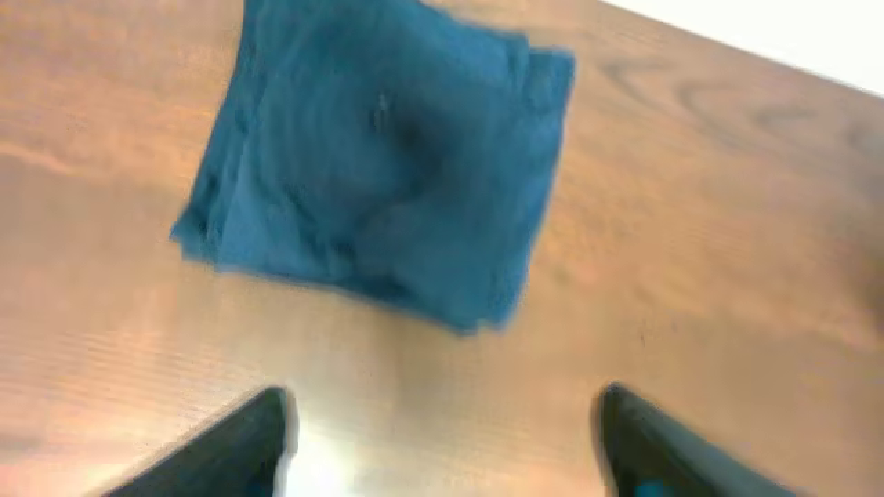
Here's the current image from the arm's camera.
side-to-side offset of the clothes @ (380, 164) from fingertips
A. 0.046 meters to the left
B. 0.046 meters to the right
A.
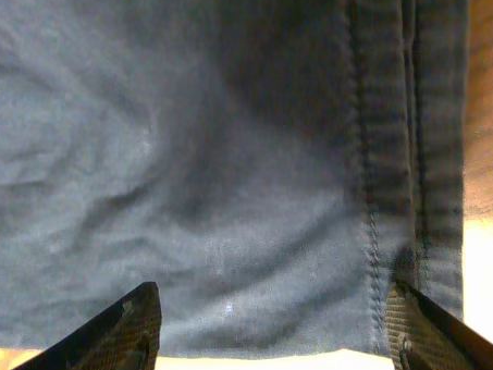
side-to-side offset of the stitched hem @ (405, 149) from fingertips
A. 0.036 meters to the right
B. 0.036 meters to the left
A.
